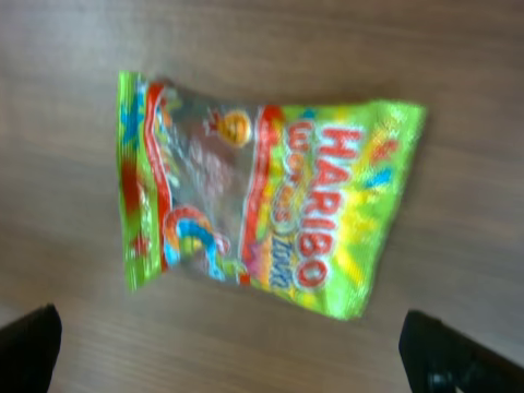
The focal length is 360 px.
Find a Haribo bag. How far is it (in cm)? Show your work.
Pixel: (261, 185)
Edge pixels: (120, 182), (393, 213)
Span in the image = √((393 − 120)² + (213 − 182)²) = 275 px
Actual span ≈ 18.8 cm
Depth = focal length × actual span / span in the image = 360 × 18.8 / 275 = 24.6 cm
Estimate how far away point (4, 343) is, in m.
0.07
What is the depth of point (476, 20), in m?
0.20
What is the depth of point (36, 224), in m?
0.31
